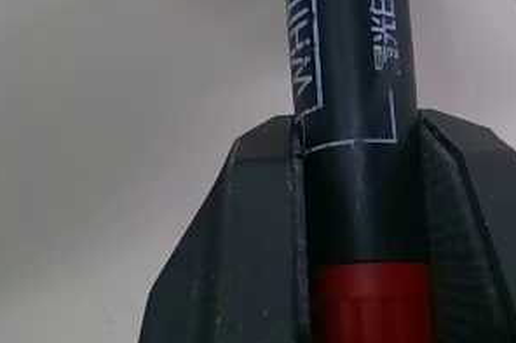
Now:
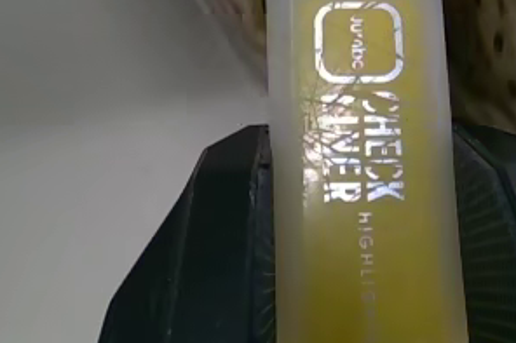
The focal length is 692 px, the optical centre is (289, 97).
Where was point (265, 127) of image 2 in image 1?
on the gripper
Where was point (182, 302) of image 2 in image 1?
on the gripper
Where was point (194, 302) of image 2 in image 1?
on the gripper
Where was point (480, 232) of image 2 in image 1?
on the gripper
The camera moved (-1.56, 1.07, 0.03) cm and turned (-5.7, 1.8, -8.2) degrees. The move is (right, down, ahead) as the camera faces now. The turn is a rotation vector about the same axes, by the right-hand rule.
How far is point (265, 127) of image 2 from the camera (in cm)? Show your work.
Match in image 1: it moves with the camera, so can't triangulate
Depth ~ 9.4 cm
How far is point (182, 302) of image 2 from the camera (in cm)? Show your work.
Match in image 1: it moves with the camera, so can't triangulate
Depth ~ 6.3 cm
